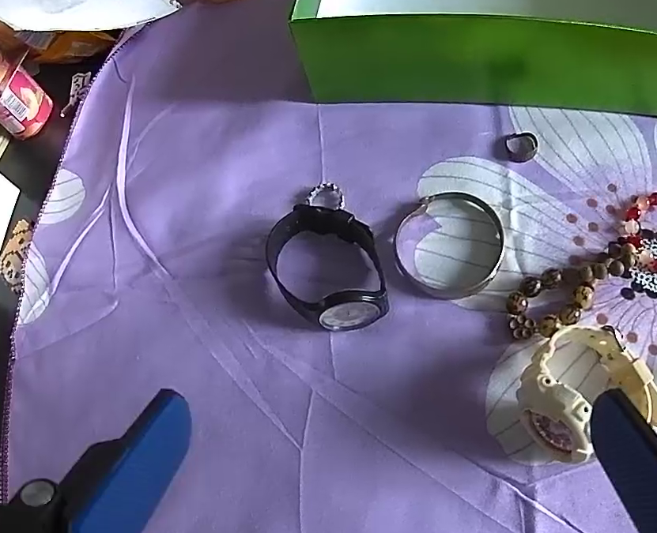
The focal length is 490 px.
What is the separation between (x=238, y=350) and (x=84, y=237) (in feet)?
0.485

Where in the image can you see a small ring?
(519,144)

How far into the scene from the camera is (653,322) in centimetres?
21.3

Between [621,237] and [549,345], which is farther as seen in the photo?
[621,237]

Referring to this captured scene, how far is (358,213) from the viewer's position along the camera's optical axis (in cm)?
27.3

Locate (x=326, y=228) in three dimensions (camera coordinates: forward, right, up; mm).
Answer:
(266, -1, 21)

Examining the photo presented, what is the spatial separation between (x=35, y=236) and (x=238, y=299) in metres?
0.184

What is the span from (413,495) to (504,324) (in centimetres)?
9.6

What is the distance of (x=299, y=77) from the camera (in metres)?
0.323

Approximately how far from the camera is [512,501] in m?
0.198

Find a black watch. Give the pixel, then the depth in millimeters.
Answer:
(327, 272), 262 millimeters

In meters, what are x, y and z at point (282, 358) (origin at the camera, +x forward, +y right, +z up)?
(0.249, -0.024, -0.047)

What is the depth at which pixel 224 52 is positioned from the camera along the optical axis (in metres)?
0.352

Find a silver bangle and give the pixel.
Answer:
(448, 244)

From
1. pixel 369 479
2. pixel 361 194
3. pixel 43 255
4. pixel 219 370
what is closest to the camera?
pixel 369 479

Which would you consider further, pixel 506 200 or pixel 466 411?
pixel 506 200

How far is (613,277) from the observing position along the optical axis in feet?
0.747

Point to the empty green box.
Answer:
[516,65]

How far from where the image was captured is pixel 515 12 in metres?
0.310

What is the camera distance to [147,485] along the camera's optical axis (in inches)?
3.58
